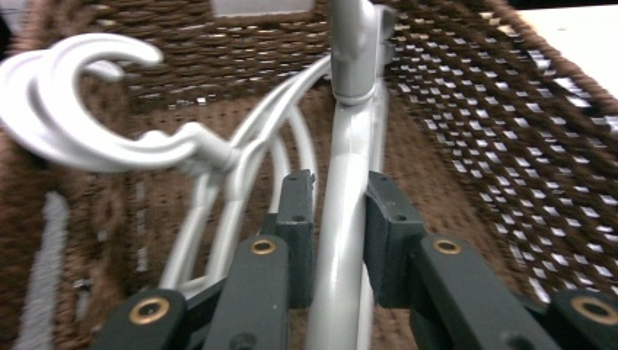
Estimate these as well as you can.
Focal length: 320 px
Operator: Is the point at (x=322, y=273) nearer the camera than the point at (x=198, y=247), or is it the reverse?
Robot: point at (x=322, y=273)
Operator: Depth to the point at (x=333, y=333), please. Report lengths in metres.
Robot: 0.076
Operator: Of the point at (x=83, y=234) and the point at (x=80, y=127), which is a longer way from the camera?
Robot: point at (x=83, y=234)
